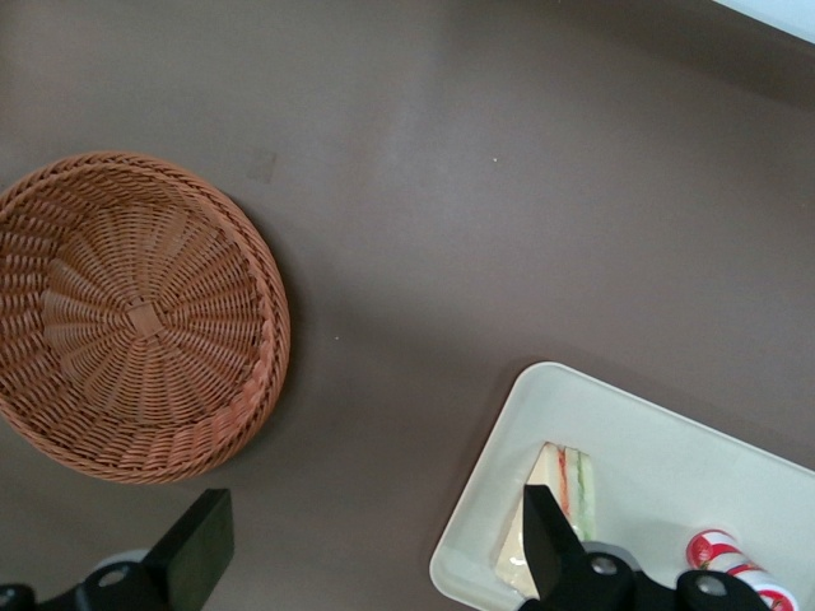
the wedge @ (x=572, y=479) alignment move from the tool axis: right 17.4 cm and down 16.6 cm
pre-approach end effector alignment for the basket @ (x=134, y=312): left 25.4 cm and up 0.0 cm
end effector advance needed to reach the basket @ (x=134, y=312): 31.8 cm
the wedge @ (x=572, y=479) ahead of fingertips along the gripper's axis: 30.1 cm
